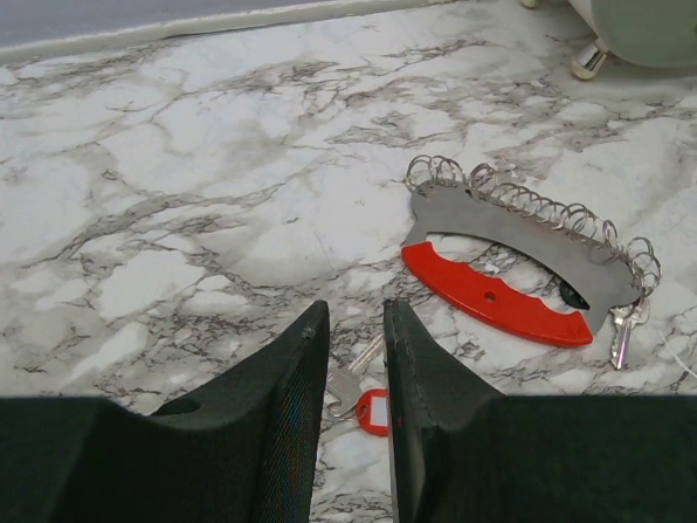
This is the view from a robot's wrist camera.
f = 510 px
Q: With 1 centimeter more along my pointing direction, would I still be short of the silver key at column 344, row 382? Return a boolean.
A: true
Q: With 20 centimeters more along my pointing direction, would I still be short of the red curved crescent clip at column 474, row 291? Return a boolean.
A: false
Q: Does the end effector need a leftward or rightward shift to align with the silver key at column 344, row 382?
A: left
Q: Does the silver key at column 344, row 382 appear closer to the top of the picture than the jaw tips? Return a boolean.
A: false
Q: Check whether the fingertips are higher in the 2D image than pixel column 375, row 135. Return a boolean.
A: false
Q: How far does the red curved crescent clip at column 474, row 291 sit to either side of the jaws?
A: right: 6.1 centimeters
